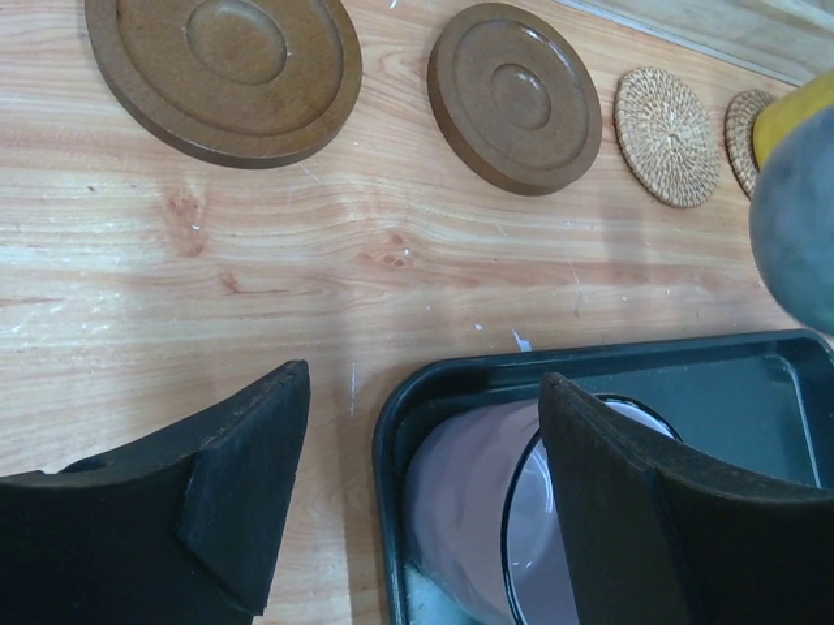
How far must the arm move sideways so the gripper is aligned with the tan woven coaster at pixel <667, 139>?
15.6 cm to the right
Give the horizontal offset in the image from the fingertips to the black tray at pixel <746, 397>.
21.0 cm to the right
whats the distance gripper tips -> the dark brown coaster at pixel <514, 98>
19.7 cm
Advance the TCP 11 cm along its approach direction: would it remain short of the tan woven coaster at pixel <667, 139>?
Yes
